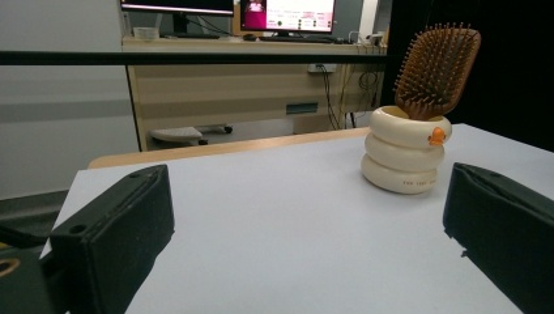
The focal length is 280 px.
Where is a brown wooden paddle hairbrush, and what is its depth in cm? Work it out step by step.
Pixel: (443, 49)
Edges: (404, 59), (464, 82)
Apparent size = √((464 - 404)² + (82 - 59)²) = 64 px
Physical size ≈ 8.4 cm
Depth = focal length × physical size / apparent size = 280 × 8.4 / 64 = 36.8 cm
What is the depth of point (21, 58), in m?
0.840
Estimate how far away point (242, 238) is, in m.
0.283
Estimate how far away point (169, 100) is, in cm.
138.0
